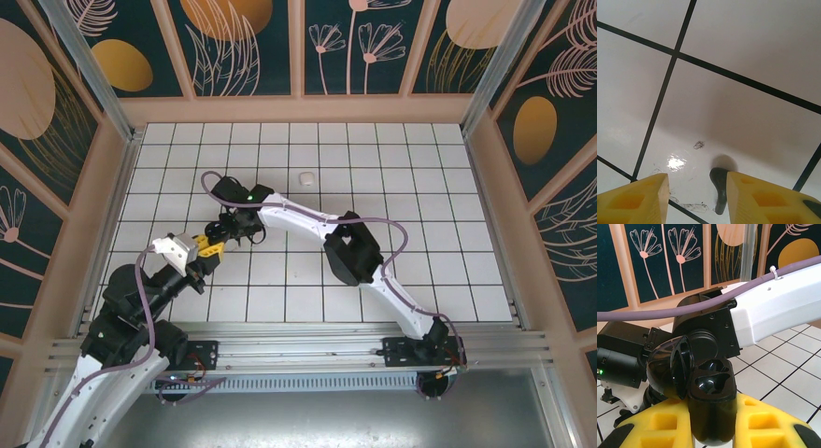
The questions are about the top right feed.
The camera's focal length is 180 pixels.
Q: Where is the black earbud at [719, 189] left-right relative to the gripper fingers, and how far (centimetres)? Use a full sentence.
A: Centering the tool tip on the black earbud at [719, 189] calls for a sideways translation of 1.4 cm right.
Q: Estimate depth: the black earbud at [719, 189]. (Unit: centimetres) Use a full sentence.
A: Judging by eye, the black earbud at [719, 189] is 11.4 cm from the camera.
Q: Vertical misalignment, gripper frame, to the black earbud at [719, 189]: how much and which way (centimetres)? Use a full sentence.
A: From the hand camera's perspective, the black earbud at [719, 189] is offset from the gripper centerline by 2.0 cm down.
